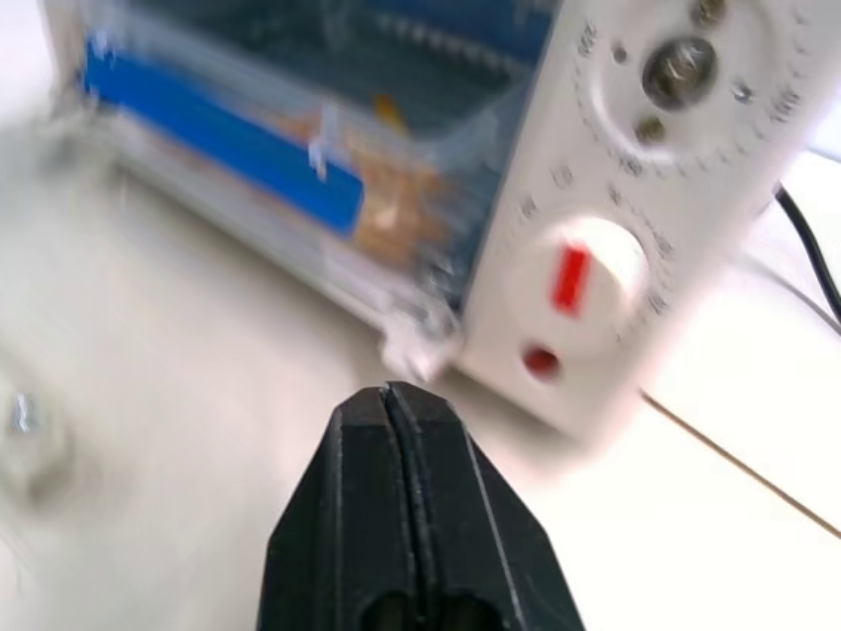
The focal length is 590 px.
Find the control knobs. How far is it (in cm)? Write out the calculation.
Position in the image: (584, 276)
Edge pixels: (505, 287), (647, 287)
Span in the image = 647 − 505 = 142 px
Actual span ≈ 4.1 cm
Depth = focal length × actual span ÷ span in the image = 590 × 4.1 ÷ 142 = 17.0 cm
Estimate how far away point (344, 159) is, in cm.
19.9
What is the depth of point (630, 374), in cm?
18.6
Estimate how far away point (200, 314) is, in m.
0.25
